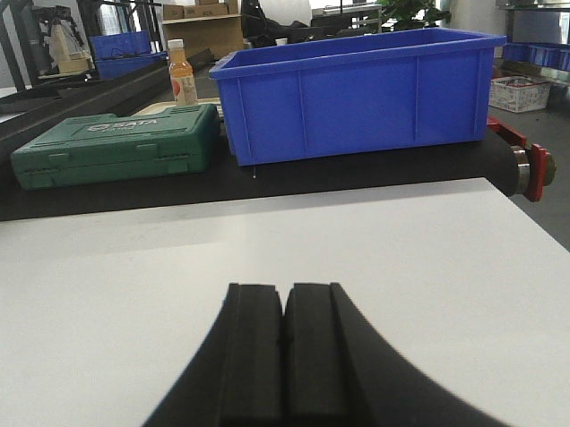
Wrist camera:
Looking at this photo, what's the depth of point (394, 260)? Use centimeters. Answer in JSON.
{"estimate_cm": 53.6}
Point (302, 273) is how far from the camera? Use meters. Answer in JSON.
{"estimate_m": 0.533}
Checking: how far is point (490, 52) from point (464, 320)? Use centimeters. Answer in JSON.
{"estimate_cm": 47.3}
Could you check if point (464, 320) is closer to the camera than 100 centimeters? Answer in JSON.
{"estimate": true}
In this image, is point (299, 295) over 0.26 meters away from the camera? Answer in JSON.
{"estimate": false}
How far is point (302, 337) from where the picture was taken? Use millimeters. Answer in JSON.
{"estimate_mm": 95}
